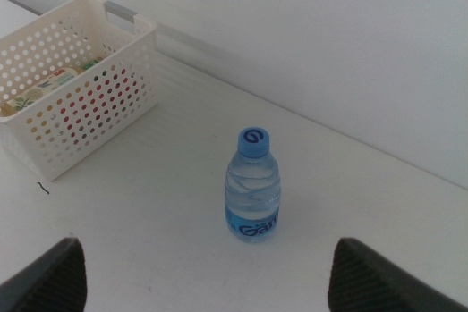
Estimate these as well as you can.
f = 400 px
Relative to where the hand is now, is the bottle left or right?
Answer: right
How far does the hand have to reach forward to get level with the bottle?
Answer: 11.8 inches
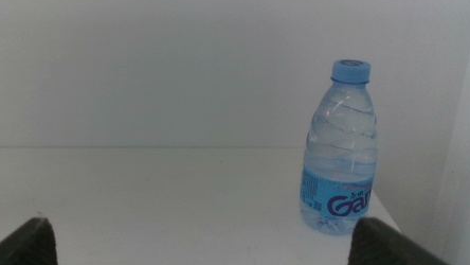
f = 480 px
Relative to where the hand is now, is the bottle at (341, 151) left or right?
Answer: right
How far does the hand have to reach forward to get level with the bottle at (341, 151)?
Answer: 11.9 inches
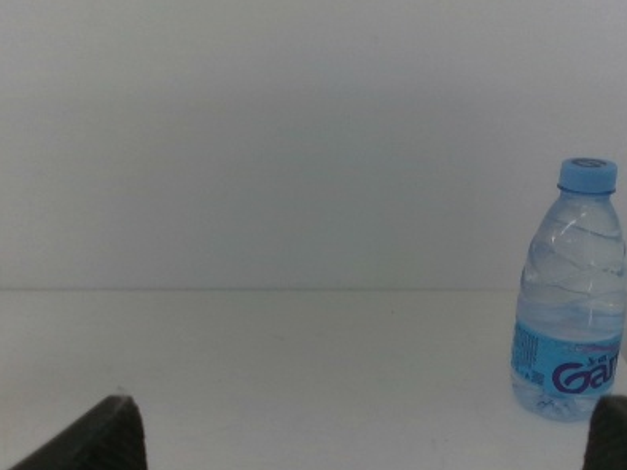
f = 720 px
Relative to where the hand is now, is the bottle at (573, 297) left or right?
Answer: right
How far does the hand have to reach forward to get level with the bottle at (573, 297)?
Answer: 11.9 inches
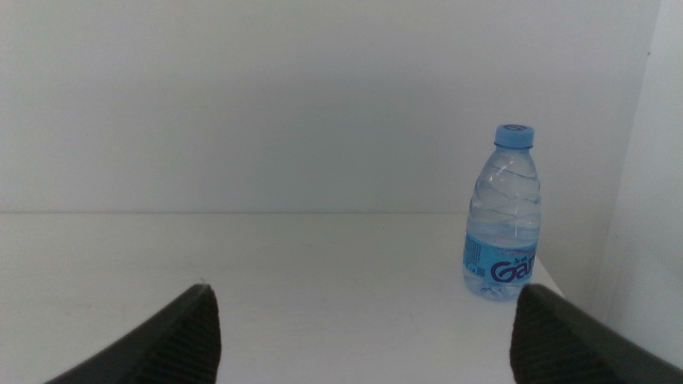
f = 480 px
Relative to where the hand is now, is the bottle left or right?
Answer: right
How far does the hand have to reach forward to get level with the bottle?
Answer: 11.9 inches
